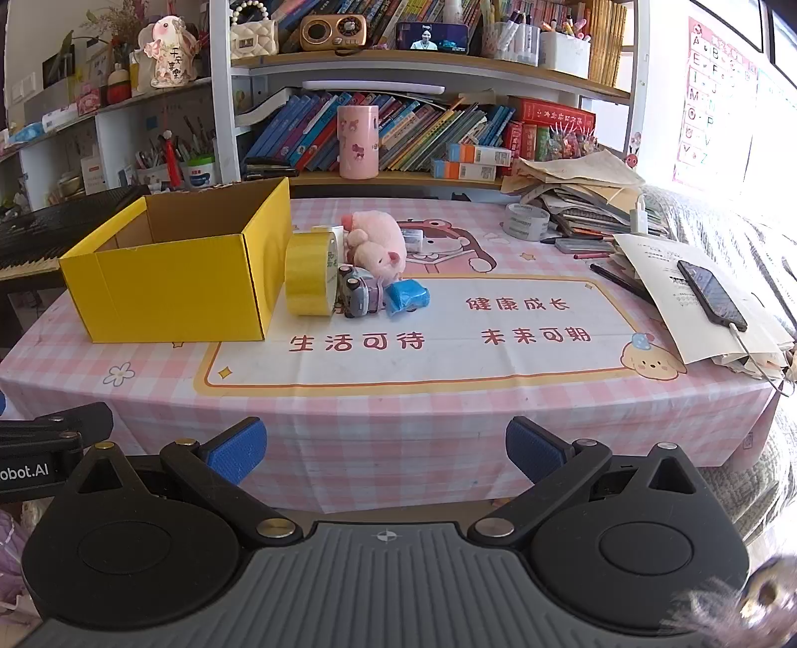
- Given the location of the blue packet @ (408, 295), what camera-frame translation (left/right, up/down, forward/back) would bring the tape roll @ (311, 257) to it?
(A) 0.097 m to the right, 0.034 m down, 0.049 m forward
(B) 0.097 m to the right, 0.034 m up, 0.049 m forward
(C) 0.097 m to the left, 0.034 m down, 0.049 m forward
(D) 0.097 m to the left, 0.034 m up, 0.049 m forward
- A
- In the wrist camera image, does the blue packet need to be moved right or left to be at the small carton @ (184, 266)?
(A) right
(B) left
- B
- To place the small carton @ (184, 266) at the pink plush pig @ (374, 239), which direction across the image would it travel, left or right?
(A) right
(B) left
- A
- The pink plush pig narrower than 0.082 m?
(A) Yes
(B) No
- A
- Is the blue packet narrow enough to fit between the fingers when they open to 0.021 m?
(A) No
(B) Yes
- A
